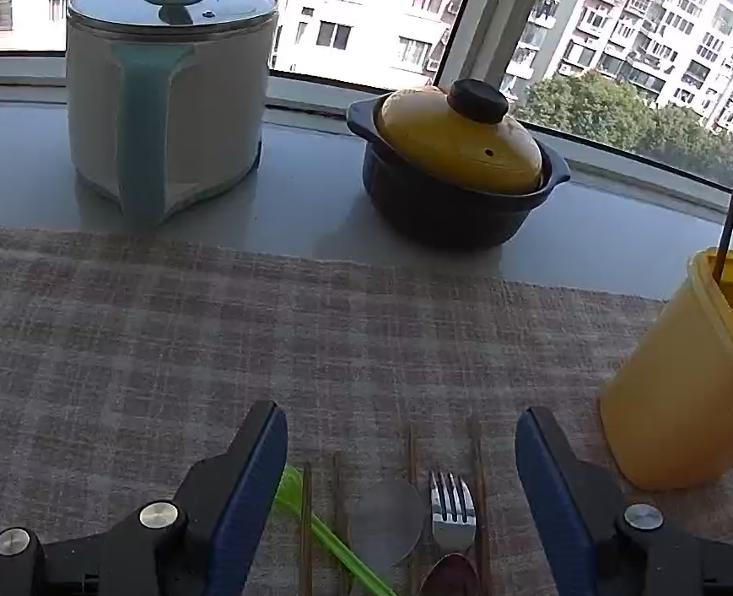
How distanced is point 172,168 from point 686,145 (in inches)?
27.06

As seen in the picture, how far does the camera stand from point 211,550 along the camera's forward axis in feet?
0.231

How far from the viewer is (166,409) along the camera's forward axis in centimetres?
27.6

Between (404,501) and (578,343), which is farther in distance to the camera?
(578,343)

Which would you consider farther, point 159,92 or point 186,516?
point 159,92

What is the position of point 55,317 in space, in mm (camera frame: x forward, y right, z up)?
(293, -201, -14)

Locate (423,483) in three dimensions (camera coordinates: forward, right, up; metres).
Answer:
(0.285, 0.032, -0.107)

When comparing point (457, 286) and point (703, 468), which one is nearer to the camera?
point (703, 468)

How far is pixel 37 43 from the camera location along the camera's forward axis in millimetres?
470

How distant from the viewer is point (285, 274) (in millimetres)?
370

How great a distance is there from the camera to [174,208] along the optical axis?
0.371 m

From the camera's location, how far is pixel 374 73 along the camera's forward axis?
0.551 meters

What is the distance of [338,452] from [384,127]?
249mm

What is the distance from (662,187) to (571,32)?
268 millimetres

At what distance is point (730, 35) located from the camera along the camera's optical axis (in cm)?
49.9

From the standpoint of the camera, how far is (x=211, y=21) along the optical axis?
295 millimetres

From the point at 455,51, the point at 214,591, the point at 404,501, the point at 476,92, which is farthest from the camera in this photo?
the point at 455,51

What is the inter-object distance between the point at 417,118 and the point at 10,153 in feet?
1.230

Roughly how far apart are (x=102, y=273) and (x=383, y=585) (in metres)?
0.266

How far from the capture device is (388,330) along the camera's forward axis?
0.356 metres

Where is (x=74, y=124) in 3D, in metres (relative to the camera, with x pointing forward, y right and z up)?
(0.344, -0.229, 0.132)

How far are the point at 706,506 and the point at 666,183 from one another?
0.497 meters

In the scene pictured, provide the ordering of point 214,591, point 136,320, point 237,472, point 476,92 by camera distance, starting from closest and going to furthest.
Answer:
point 214,591, point 237,472, point 136,320, point 476,92
